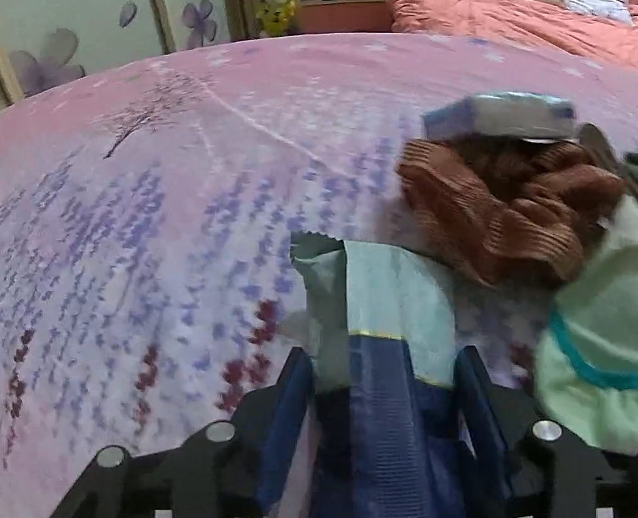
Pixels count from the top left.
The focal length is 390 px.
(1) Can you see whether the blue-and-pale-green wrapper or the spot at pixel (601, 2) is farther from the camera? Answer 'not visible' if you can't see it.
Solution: the spot at pixel (601, 2)
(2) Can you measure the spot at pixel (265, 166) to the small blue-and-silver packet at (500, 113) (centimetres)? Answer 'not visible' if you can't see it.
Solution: 12.3 centimeters
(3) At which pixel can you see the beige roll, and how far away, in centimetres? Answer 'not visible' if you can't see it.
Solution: not visible
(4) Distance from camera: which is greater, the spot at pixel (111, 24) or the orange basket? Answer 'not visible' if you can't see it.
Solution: not visible
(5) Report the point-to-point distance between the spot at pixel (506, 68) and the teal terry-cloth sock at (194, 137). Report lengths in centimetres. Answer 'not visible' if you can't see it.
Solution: not visible
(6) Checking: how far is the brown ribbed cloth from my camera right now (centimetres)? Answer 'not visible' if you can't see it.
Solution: 11.9 centimeters
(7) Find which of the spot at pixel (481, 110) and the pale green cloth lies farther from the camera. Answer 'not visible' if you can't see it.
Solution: the spot at pixel (481, 110)
